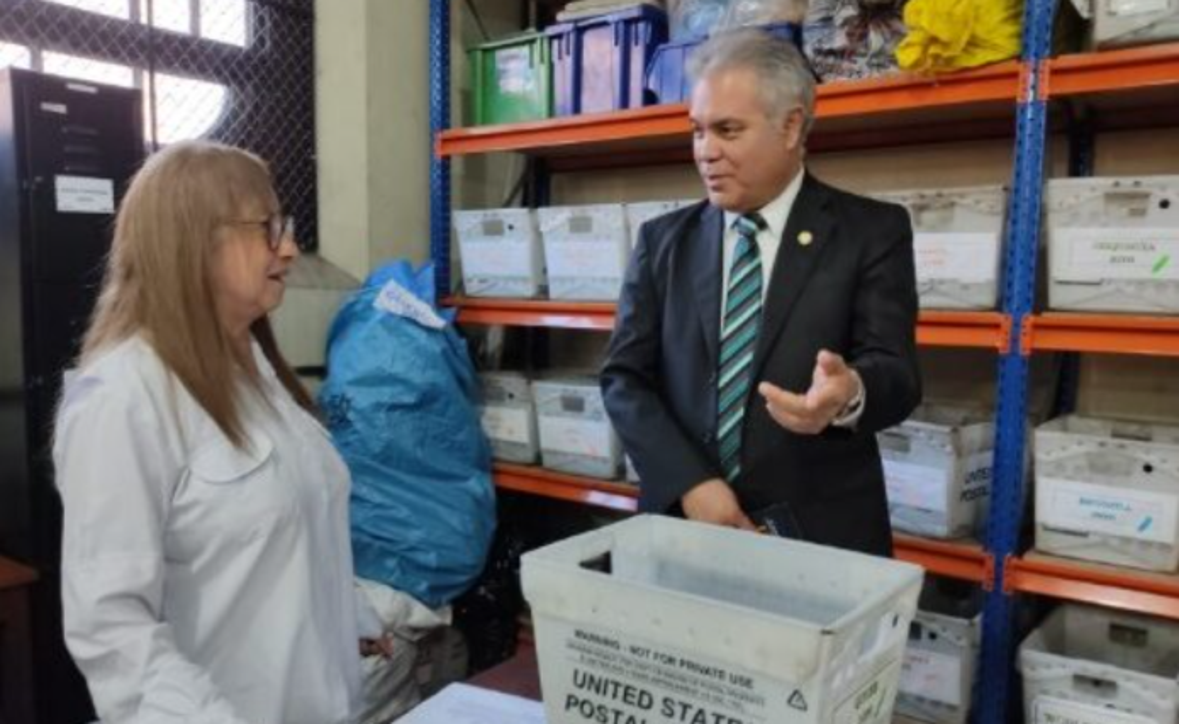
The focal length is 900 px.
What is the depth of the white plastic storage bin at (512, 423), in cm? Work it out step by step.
Opposite edges: (503, 371), (513, 462)
True span ~ 29.7 cm
Span in pixels = sqrt((513 - 503)**2 + (462 - 371)**2) = 92 px
Distance from the camera = focal length * true span / span in pixels = 900 * 29.7 / 92 = 290.5 cm
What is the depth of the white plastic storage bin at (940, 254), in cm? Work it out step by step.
Opposite edges: (871, 196), (1006, 196)
True span ~ 31.1 cm
Span in pixels = 1006 - 871 = 135 px
Distance from the camera = focal length * true span / span in pixels = 900 * 31.1 / 135 = 207.3 cm
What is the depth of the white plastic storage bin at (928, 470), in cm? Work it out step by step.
Opposite edges: (935, 404), (935, 538)
True span ~ 32.3 cm
Span in pixels = 538 - 404 = 134 px
Distance from the camera = focal length * true span / span in pixels = 900 * 32.3 / 134 = 216.9 cm
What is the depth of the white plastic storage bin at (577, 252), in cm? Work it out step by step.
Opposite edges: (582, 204), (582, 300)
True span ~ 28.1 cm
Span in pixels = 300 - 204 = 96 px
Distance from the camera = focal length * true span / span in pixels = 900 * 28.1 / 96 = 263.4 cm
